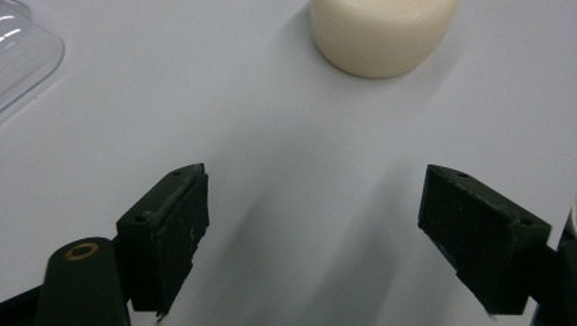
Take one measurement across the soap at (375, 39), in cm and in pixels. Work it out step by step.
Actual span ≈ 5.8 cm
Endpoints: (313, 39), (442, 39)
Span in pixels = 442 - 313 = 129 px
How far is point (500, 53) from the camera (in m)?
0.150
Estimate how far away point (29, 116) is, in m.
0.150
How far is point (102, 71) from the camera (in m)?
0.159
